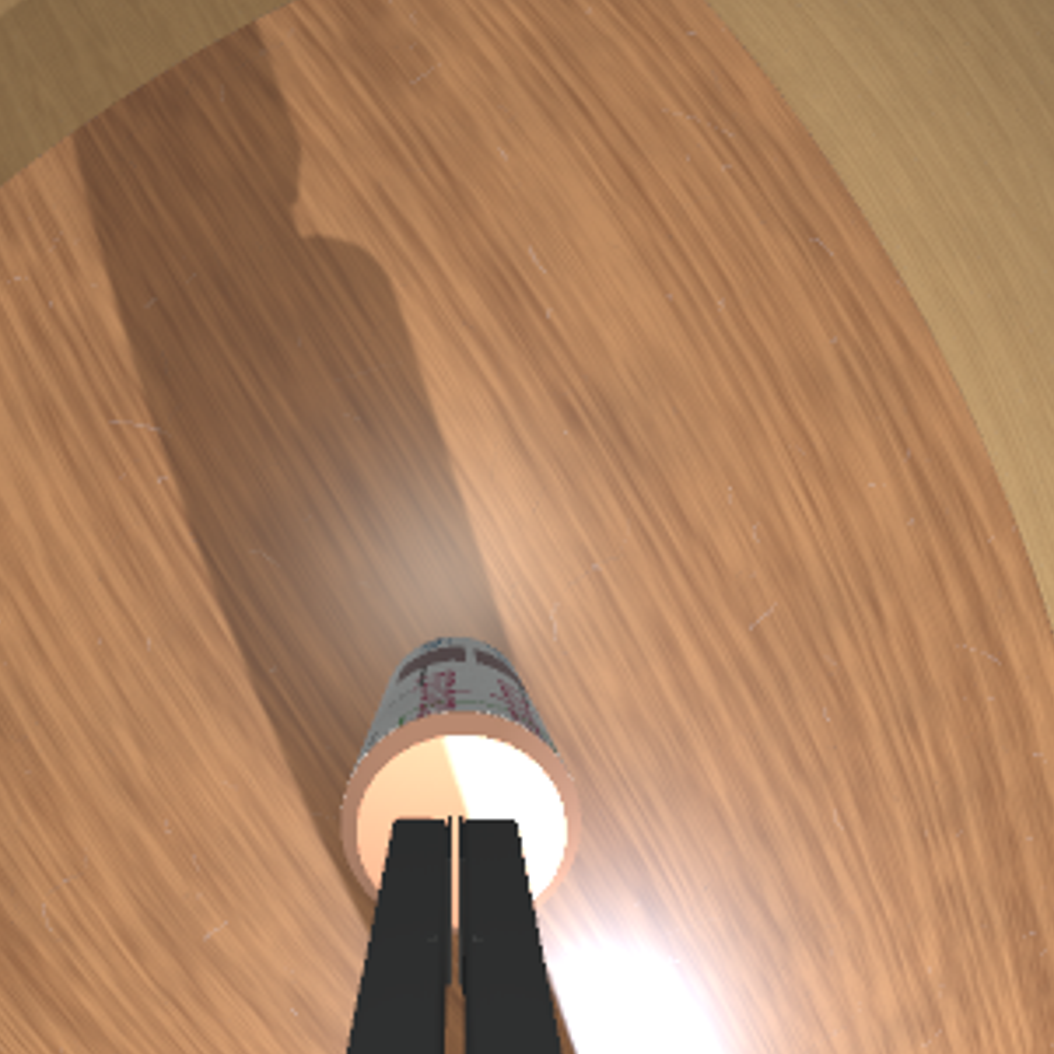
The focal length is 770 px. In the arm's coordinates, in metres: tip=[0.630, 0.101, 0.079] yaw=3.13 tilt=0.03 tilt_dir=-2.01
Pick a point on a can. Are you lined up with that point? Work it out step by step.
Can: at (460, 765)
Going straight down, the gripper lands at: (453, 812)
Offset right in the picture ≈ 0.002 m
Offset up in the picture ≈ 0.010 m
Picture right, in the arm's axes = (cos(yaw), sin(yaw)) = (cos(3.13), sin(3.13)) = (-1.000, 0.012)
Picture up, in the arm's axes = (-sin(yaw), cos(yaw)) = (-0.012, -1.000)
Move = offset right × picture right + offset up × picture up = 0.002 × (-1.000, 0.012) + 0.010 × (-0.012, -1.000) = (-0.002, -0.010) m
Goal = tip + move = (0.630, 0.101) + (-0.002, -0.010) = (0.628, 0.091) m
Distance to move = √((-0.002)² + (-0.010)²) = 0.010 m
Lined up (within 0.02 m)? 0.010 < 0.02, so yes
